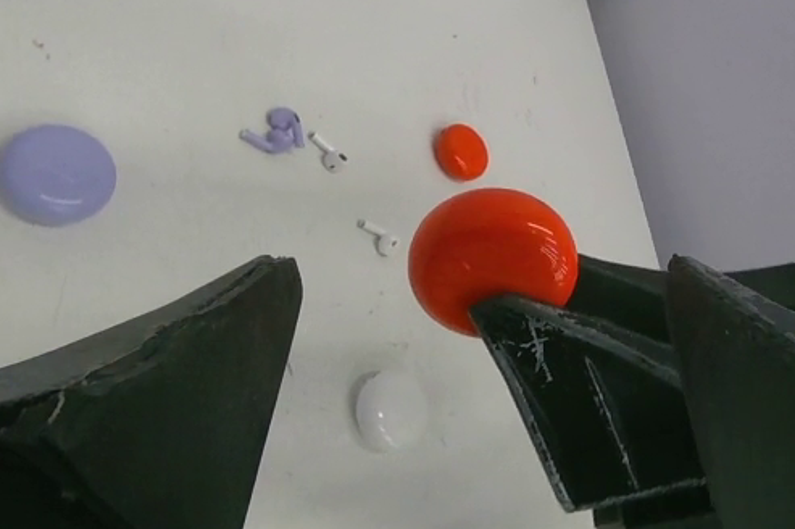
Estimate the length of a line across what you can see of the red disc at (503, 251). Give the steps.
Actual size ≈ 4.6 cm
Edges: (412, 283), (568, 230)
Apparent size = √((568 − 412)² + (283 − 230)²) = 165 px
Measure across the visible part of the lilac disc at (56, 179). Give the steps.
Actual size ≈ 4.9 cm
Edges: (39, 126), (71, 224)
Apparent size = √((71 − 39)² + (224 − 126)²) = 103 px
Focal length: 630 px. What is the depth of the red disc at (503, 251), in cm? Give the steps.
Distance from the camera = focal length × actual size / apparent size = 630 × 4.6 / 165 = 17.6 cm
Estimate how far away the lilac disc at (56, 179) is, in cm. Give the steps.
Distance from the camera = focal length × actual size / apparent size = 630 × 4.9 / 103 = 30.0 cm
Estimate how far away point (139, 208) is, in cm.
33.8
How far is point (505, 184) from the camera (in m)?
0.574
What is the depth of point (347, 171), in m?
0.448
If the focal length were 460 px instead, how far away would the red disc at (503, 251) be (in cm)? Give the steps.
Distance from the camera = focal length × actual size / apparent size = 460 × 4.6 / 165 = 12.8 cm
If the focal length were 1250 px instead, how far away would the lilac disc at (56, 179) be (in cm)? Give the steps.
Distance from the camera = focal length × actual size / apparent size = 1250 × 4.9 / 103 = 59.5 cm
